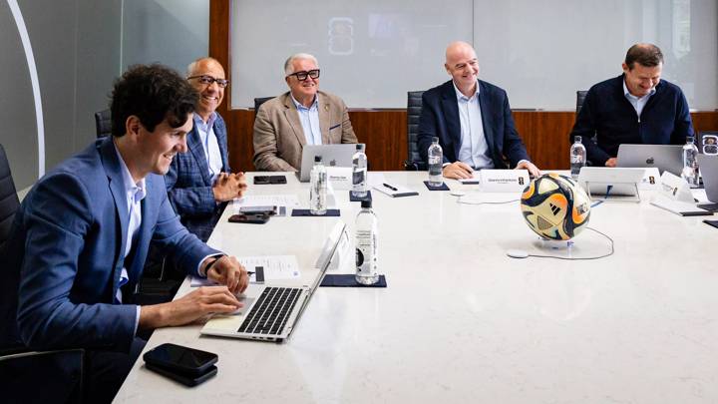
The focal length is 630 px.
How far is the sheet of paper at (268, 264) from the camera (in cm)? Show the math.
Edges: (191, 279), (301, 274)
True size parallel to the image plane ≈ 31.6 cm
Size in the image = √((301 - 191)² + (279 - 274)²) = 110 px
Distance = focal length × true size / size in the image = 630 × 31.6 / 110 = 181.0 cm
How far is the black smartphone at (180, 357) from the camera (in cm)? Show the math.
Edges: (146, 351), (213, 366)
True size parallel to the image plane ≈ 12.6 cm
Size in the image = √((213 - 146)² + (366 - 351)²) = 69 px
Distance = focal length × true size / size in the image = 630 × 12.6 / 69 = 115.0 cm
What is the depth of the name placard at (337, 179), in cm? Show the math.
Edges: (327, 178), (352, 178)
True size parallel to the image plane ≈ 12.0 cm
Size in the image = 352 - 327 = 25 px
Distance = focal length × true size / size in the image = 630 × 12.0 / 25 = 302.4 cm
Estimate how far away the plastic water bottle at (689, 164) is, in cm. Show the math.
Edges: (691, 136), (691, 187)
True size parallel to the image plane ≈ 26.3 cm
Size in the image = 187 - 136 = 51 px
Distance = focal length × true size / size in the image = 630 × 26.3 / 51 = 324.9 cm
